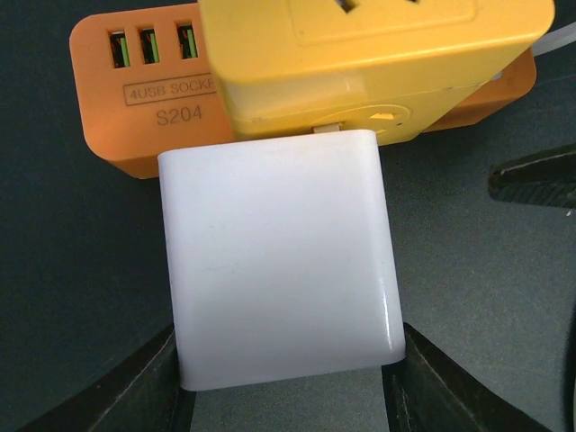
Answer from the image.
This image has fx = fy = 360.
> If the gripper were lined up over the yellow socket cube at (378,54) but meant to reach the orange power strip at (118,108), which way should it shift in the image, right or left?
left
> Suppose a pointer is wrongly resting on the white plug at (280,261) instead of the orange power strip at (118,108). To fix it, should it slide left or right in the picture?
left
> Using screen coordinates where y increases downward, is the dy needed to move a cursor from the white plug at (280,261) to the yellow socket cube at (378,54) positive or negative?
negative
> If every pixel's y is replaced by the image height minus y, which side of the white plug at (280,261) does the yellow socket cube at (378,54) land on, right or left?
right
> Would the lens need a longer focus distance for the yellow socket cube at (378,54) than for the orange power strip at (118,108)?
no
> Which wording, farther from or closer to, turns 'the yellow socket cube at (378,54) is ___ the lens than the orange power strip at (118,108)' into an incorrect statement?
farther from
